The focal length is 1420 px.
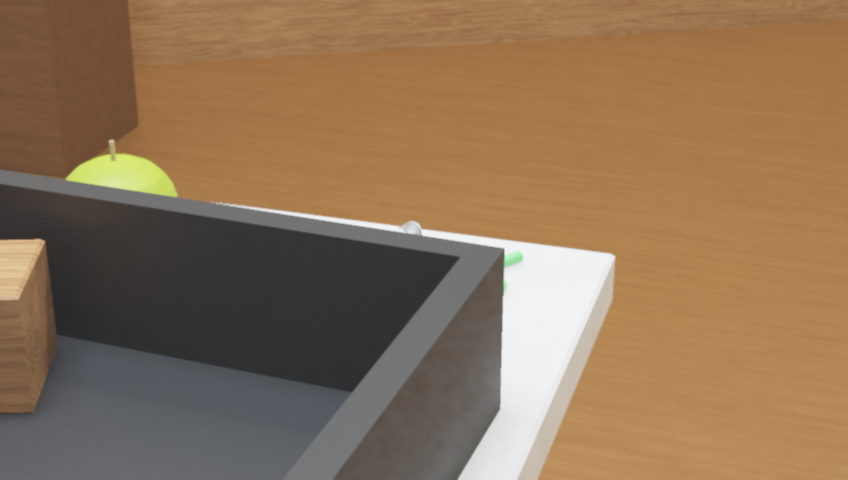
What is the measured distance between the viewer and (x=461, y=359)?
532mm

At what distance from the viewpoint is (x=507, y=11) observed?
4146 mm

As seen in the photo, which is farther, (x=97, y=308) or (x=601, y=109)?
(x=601, y=109)

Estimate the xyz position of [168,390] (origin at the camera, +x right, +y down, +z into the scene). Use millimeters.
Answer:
(-109, 64, 607)

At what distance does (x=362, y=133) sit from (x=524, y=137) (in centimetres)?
39.7

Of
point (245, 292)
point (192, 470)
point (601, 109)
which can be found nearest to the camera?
point (192, 470)

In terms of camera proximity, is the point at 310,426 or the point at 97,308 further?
the point at 97,308

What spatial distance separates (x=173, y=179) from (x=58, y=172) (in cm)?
26.2

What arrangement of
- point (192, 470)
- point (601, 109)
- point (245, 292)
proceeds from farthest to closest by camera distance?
1. point (601, 109)
2. point (245, 292)
3. point (192, 470)

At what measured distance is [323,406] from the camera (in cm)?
59.5

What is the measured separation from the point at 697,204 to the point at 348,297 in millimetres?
2590

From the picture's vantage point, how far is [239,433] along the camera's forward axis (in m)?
0.576

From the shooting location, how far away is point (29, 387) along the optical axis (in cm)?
58.3

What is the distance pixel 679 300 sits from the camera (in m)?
2.685

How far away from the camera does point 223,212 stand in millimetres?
599

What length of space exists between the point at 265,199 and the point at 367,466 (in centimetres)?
269.6

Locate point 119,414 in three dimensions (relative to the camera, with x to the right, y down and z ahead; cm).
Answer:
(-12.6, 7.2, 58.9)

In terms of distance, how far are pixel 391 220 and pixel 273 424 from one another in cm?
243.9

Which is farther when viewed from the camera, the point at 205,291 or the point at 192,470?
the point at 205,291

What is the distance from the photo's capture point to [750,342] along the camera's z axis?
2.537 meters

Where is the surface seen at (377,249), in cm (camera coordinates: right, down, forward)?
(-1.9, 0.4, 57.2)

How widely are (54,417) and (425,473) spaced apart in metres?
0.172

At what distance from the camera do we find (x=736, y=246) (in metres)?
2.903
